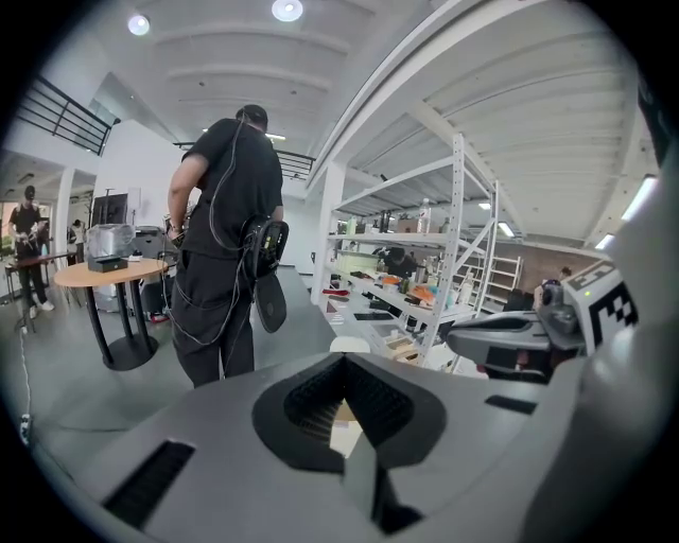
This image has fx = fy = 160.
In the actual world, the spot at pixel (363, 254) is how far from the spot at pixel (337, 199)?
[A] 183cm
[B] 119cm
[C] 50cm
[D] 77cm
B
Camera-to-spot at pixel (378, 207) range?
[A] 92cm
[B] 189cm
B
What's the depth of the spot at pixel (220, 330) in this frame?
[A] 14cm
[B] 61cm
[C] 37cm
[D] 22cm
B
